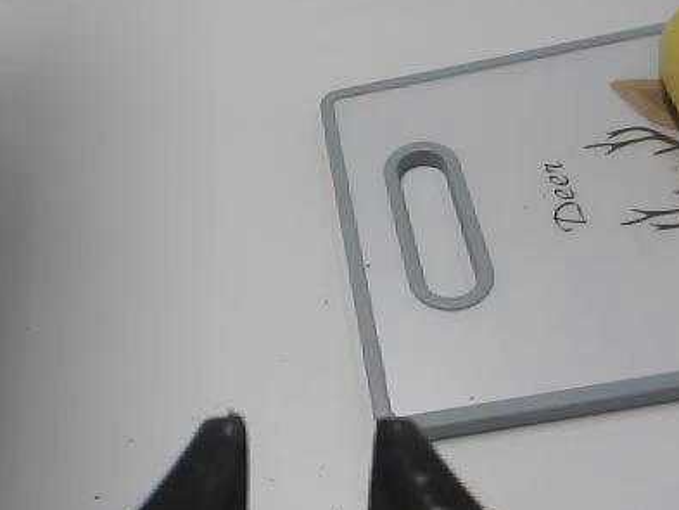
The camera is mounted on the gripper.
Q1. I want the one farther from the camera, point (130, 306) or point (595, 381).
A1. Point (130, 306) is further.

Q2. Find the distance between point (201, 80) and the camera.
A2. 21.0 in.

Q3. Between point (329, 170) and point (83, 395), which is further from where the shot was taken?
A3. Farther: point (329, 170)

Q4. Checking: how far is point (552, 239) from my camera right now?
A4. Approximately 16.3 in.

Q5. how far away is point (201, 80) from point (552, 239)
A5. About 9.7 in.

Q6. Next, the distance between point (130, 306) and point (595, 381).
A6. Straight line: 8.8 in.

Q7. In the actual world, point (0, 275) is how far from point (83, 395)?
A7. About 4.0 in apart.

